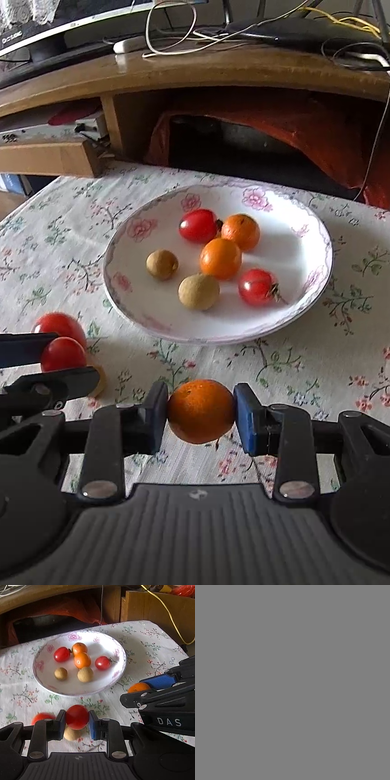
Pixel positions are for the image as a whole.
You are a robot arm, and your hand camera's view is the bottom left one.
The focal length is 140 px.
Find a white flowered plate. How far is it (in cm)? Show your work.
Pixel: (45, 659)
Opposite edges: (32, 671), (127, 656)
Span in the image = √((127 - 32)² + (671 - 656)²) = 96 px
Real span ≈ 17.9 cm
Distance = focal length × real span / span in the image = 140 × 17.9 / 96 = 26.1 cm
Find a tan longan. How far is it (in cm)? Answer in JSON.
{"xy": [70, 733], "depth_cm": 18.4}
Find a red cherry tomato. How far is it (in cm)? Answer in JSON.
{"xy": [77, 716], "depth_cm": 13.9}
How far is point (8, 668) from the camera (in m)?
0.313
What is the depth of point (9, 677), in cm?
29.1
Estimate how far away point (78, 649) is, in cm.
27.9
